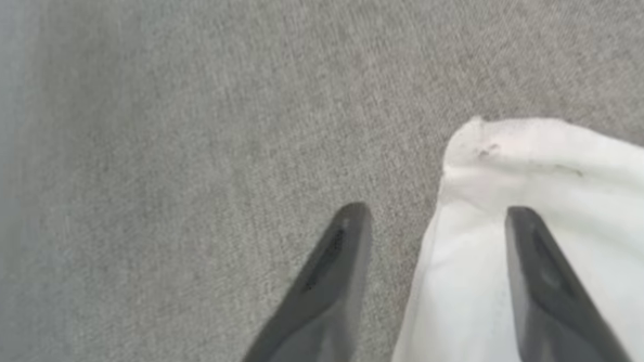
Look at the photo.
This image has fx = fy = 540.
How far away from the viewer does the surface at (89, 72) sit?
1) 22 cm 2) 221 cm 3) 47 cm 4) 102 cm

1

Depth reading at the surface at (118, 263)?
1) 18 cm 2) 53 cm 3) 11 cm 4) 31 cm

1

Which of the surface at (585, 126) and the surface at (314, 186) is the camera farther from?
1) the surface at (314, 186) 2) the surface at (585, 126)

1

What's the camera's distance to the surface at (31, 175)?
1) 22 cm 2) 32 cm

1

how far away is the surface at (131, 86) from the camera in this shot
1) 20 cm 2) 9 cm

1

